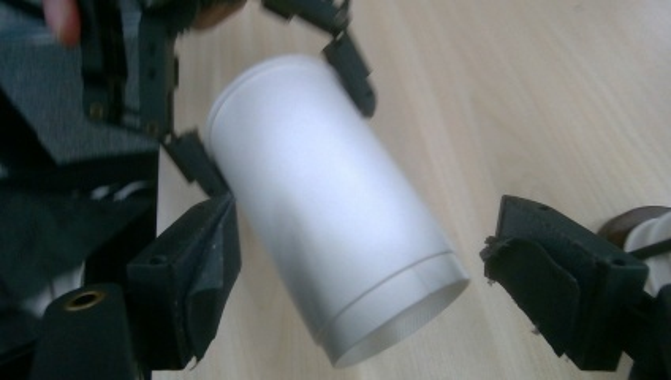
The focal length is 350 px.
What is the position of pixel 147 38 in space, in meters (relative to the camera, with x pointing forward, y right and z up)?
(0.138, -0.076, 0.061)

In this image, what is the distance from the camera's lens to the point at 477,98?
0.279 metres

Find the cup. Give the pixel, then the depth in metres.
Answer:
(333, 230), 0.116 metres

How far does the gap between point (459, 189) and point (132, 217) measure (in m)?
0.296

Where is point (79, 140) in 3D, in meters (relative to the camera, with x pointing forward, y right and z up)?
(0.978, -0.731, 0.142)

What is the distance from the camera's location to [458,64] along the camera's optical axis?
0.967ft

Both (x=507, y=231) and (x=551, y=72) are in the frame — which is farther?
(x=551, y=72)

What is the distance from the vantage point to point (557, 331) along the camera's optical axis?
72 millimetres

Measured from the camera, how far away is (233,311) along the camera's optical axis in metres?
0.198

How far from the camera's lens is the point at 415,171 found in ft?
0.808

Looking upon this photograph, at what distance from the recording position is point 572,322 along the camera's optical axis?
6.8cm

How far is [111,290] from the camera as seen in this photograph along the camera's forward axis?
6.2 centimetres

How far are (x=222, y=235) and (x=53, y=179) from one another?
0.453 meters

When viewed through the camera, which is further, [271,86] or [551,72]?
[551,72]

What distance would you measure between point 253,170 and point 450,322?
0.148 meters

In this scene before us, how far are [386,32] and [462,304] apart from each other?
9.22 inches

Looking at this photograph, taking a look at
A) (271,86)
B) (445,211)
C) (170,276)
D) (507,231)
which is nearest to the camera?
(170,276)

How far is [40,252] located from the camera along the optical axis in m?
0.284
